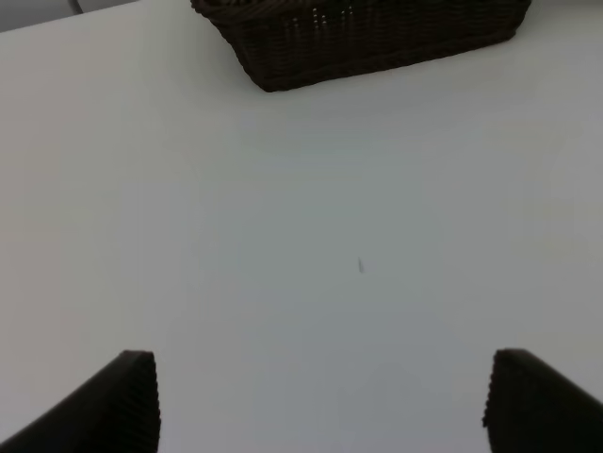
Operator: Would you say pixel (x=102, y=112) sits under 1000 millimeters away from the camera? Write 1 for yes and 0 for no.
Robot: 1
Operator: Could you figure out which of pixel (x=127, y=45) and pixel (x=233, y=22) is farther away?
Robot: pixel (x=127, y=45)
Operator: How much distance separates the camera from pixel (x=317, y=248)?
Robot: 415 millimeters
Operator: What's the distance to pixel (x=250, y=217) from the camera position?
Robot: 435 millimeters
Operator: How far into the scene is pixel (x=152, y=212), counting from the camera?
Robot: 445 millimeters
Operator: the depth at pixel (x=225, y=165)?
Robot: 466 millimeters
